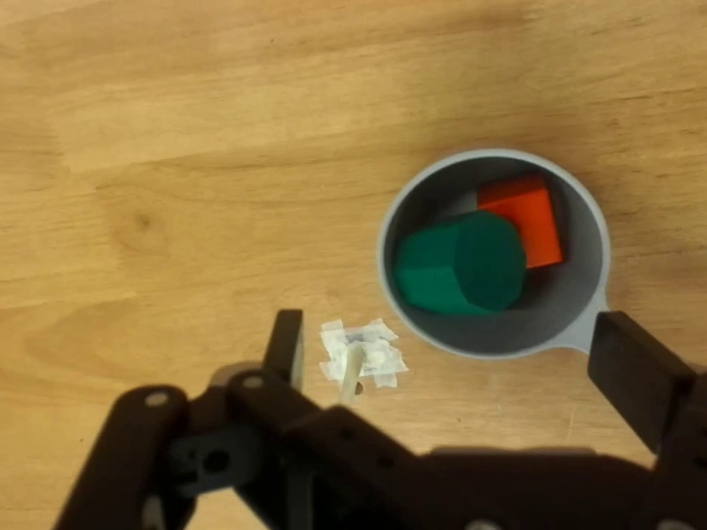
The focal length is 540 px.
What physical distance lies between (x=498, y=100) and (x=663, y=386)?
152 millimetres

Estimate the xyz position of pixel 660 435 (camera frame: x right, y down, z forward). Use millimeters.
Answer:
(72, 40, 128)

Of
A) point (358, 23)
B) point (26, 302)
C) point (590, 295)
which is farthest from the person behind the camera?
point (26, 302)

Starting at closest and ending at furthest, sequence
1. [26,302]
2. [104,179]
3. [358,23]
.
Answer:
[358,23], [104,179], [26,302]

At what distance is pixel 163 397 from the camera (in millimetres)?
106

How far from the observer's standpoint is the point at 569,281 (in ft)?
0.745

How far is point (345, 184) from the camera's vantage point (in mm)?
268

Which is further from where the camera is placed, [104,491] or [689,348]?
[689,348]

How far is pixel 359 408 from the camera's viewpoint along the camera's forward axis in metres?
0.319

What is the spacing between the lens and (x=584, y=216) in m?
0.207

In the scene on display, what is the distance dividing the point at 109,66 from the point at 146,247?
96 mm

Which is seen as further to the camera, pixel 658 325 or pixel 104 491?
pixel 658 325

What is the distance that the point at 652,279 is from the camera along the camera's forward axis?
25.8 centimetres

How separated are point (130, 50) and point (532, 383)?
0.266 metres

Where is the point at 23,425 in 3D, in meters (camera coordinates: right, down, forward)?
(-0.235, 0.114, 0.380)

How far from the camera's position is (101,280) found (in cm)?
31.8

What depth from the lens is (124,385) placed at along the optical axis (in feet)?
1.141

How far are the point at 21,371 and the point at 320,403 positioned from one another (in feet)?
0.680

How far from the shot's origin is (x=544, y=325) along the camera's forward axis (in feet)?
0.733

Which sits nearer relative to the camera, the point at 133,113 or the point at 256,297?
the point at 133,113

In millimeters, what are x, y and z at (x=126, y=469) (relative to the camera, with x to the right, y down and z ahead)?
(-37, 34, 88)

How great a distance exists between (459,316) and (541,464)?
0.147 metres

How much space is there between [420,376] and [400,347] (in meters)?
0.021
